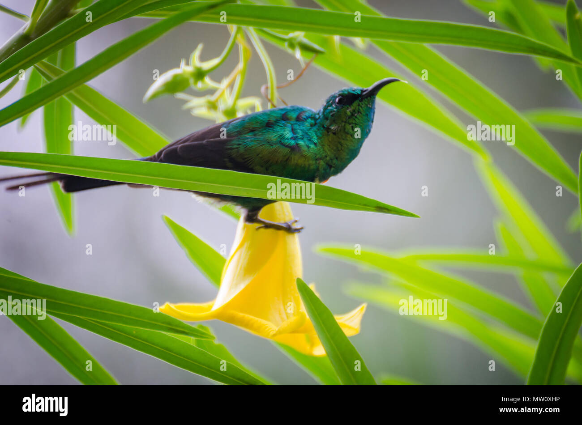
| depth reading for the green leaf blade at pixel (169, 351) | 0.185 m |
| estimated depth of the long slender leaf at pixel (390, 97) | 0.219 m |
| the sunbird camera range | 0.179 m |
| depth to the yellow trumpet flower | 0.173 m |
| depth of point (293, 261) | 0.179 m |
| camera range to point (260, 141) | 0.177 m |
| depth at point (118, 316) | 0.173 m |
